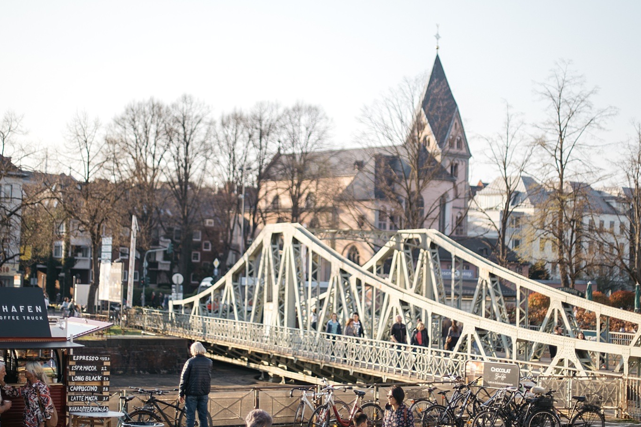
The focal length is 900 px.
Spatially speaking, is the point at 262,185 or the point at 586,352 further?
the point at 262,185

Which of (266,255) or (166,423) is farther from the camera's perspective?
(266,255)

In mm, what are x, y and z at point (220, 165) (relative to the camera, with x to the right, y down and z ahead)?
(-7150, -3459, 64819)

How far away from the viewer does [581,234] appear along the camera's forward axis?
138ft

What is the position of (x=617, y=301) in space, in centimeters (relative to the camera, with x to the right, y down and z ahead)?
(1360, 403, 4090)

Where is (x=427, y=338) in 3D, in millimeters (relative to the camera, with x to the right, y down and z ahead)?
(2921, 3410, 24584)

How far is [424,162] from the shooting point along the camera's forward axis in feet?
219

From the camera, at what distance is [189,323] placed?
1560 inches

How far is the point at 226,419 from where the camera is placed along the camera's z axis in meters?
15.3

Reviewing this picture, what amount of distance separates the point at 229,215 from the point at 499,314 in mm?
41755

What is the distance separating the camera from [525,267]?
7533 centimetres

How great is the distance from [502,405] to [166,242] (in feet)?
201

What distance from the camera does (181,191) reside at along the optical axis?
208ft

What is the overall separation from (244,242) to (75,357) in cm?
5613

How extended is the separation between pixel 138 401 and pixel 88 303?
31.4 metres

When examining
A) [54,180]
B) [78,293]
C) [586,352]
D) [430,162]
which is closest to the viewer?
[586,352]

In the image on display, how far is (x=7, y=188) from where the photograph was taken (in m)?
66.9

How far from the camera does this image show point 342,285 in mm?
28960

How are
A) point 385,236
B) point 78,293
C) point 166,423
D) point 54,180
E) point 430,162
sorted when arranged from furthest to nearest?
point 430,162 → point 54,180 → point 78,293 → point 385,236 → point 166,423

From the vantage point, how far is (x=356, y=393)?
15232 millimetres

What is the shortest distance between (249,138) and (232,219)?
22.6 ft

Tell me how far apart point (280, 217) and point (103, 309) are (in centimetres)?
1743

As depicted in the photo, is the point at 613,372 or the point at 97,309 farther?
the point at 97,309
